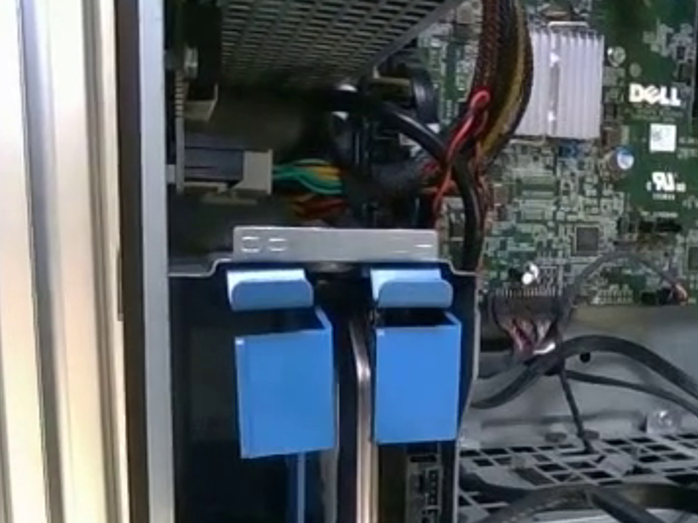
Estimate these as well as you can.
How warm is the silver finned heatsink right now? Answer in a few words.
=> Can't tell from a photo.
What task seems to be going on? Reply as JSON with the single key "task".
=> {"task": "working on the internal parts of a desktop computer"}
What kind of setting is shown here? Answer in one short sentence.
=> It is the inside of an opened computer case.
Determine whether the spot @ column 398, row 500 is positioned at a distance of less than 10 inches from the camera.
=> yes
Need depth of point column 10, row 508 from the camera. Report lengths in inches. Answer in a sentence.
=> The picture puts point column 10, row 508 at a depth of 11.8 inches.
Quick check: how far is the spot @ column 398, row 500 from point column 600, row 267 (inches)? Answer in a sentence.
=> The segment joining the spot @ column 398, row 500 and point column 600, row 267 has a length of 7.6 inches.
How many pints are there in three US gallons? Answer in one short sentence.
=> Three US gallons is 24 US pints.
